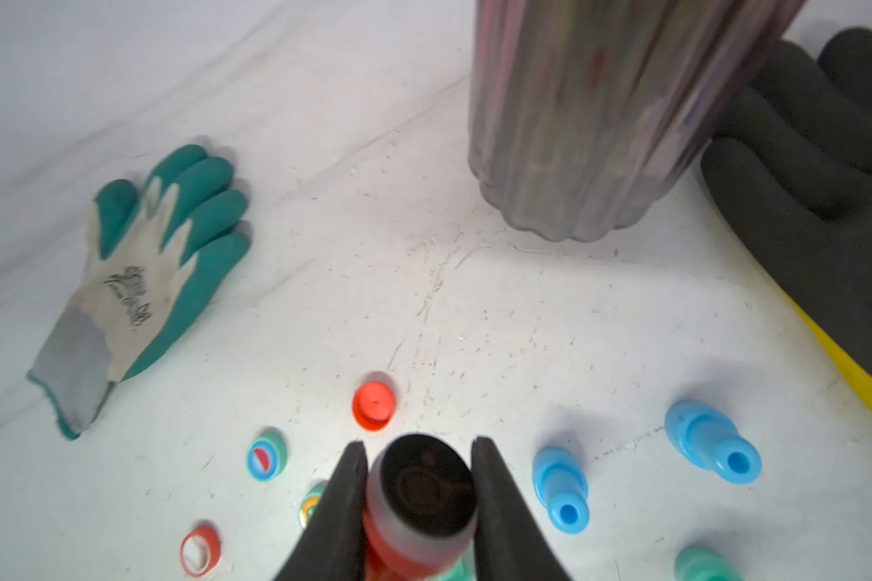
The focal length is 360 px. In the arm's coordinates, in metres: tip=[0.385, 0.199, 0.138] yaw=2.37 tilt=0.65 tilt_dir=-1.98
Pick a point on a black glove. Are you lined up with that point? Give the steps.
Black glove: at (828, 191)
Spot straight below the gripper: (419, 459)
Offset right in the picture ~ 0.161 m
Offset up in the picture ~ 0.087 m
Picture right, in the arm's axes = (cos(yaw), sin(yaw)) = (cos(2.37), sin(2.37)) = (-0.717, 0.697)
Picture up, in the arm's axes = (-sin(yaw), cos(yaw)) = (-0.697, -0.717)
Move = offset right * picture right + offset up * picture up = 0.161 * (-0.717, 0.697) + 0.087 * (-0.697, -0.717) = (-0.176, 0.050) m
New position = tip + move = (0.385, 0.199) + (-0.176, 0.050) = (0.209, 0.249) m
Length of the move = sqrt((-0.176)**2 + 0.050**2) = 0.183 m
Lined up (within 0.02 m)? 0.183 >= 0.02, so no
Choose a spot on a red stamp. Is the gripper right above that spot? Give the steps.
Red stamp: at (420, 520)
Spot straight below the gripper: (419, 459)
Offset right in the picture ~ 0.007 m
Offset up in the picture ~ -0.002 m
Picture right, in the arm's axes = (cos(yaw), sin(yaw)) = (cos(2.37), sin(2.37)) = (-0.717, 0.697)
Picture up, in the arm's axes = (-sin(yaw), cos(yaw)) = (-0.697, -0.717)
Move = offset right * picture right + offset up * picture up = 0.007 * (-0.717, 0.697) + (-0.002) * (-0.697, -0.717) = (-0.004, 0.006) m
New position = tip + move = (0.385, 0.199) + (-0.004, 0.006) = (0.381, 0.205) m
Length of the move = sqrt((-0.004)**2 + 0.006**2) = 0.007 m
Lined up (within 0.02 m)? 0.007 < 0.02, so yes
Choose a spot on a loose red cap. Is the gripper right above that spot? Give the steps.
Loose red cap: at (373, 406)
Spot straight below the gripper: (419, 459)
Offset right in the picture ~ -0.062 m
Offset up in the picture ~ -0.020 m, after correcting for the viewing angle (in raw pixels, the point is above the landing spot)
Picture right, in the arm's axes = (cos(yaw), sin(yaw)) = (cos(2.37), sin(2.37)) = (-0.717, 0.697)
Picture up, in the arm's axes = (-sin(yaw), cos(yaw)) = (-0.697, -0.717)
Move = offset right * picture right + offset up * picture up = -0.062 * (-0.717, 0.697) + (-0.020) * (-0.697, -0.717) = (0.058, -0.029) m
New position = tip + move = (0.385, 0.199) + (0.058, -0.029) = (0.443, 0.170) m
Length of the move = sqrt(0.058**2 + (-0.029)**2) = 0.065 m
Lined up (within 0.02 m)? 0.065 >= 0.02, so no
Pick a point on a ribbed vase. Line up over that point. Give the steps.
Ribbed vase: at (604, 107)
Spot straight below the gripper: (419, 459)
Offset right in the picture ~ 0.049 m
Offset up in the picture ~ 0.085 m
Picture right, in the arm's axes = (cos(yaw), sin(yaw)) = (cos(2.37), sin(2.37)) = (-0.717, 0.697)
Picture up, in the arm's axes = (-sin(yaw), cos(yaw)) = (-0.697, -0.717)
Move = offset right * picture right + offset up * picture up = 0.049 * (-0.717, 0.697) + 0.085 * (-0.697, -0.717) = (-0.094, -0.027) m
New position = tip + move = (0.385, 0.199) + (-0.094, -0.027) = (0.291, 0.172) m
Length of the move = sqrt((-0.094)**2 + (-0.027)**2) = 0.098 m
Lined up already (within 0.02 m)? 0.098 >= 0.02, so no
